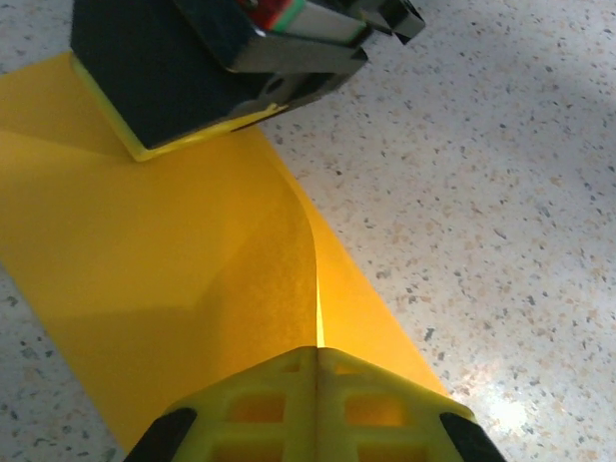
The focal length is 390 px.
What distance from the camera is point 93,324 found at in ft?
0.42

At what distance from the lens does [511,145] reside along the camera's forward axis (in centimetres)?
17.7

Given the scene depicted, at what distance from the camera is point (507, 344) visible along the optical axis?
0.500 ft

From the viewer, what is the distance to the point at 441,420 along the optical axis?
61mm

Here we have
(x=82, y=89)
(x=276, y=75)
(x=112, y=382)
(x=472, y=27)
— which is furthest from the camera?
(x=472, y=27)

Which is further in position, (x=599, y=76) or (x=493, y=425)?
(x=599, y=76)

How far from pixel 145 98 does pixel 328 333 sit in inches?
3.81

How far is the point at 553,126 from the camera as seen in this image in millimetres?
184

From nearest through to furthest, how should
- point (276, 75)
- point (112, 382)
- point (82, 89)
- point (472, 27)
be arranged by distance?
point (276, 75), point (112, 382), point (82, 89), point (472, 27)

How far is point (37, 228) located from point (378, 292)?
0.12 metres

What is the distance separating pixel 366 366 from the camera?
3.13 inches

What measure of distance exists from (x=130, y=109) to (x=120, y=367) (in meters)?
0.08

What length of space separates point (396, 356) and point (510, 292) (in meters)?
0.06

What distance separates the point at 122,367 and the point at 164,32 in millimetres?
103

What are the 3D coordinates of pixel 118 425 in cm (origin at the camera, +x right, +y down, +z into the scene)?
(-6.0, 6.2, 12.3)

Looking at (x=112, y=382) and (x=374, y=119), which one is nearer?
(x=112, y=382)

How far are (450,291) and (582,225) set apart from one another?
0.245ft

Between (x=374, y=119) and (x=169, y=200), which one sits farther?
(x=374, y=119)

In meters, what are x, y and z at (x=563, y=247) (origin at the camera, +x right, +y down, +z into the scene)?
(0.112, 0.007, 0.168)

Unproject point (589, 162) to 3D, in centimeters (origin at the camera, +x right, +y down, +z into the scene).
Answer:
(13.4, -3.3, 18.2)

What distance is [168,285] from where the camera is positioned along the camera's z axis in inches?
5.37

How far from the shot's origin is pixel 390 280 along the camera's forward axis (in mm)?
151

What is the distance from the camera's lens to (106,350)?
0.420 ft
